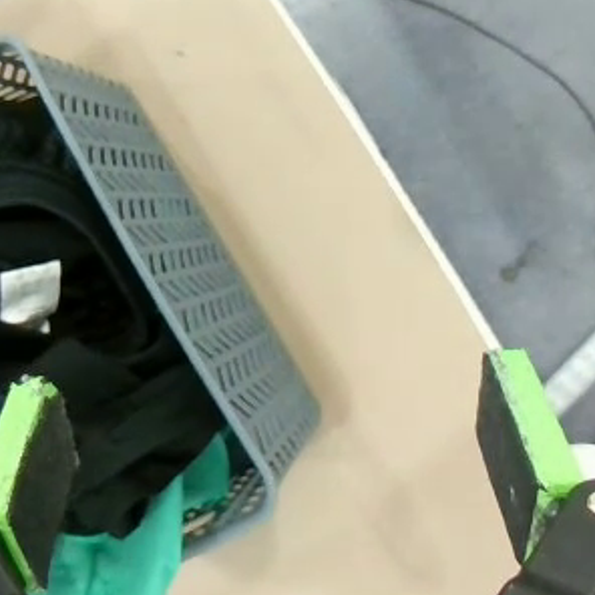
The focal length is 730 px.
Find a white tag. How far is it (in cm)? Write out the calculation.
Pixel: (29, 288)
Endpoints: (30, 268), (30, 324)
Size in pixels = 324 - 268 = 56 px
Actual size ~ 2.9 cm
Distance from the camera = focal length * actual size / size in pixels = 730 * 2.9 / 56 = 37.8 cm
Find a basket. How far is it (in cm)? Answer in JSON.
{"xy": [220, 324], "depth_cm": 39.7}
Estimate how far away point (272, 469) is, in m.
0.343
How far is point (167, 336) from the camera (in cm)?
38.8
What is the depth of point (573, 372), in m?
1.230
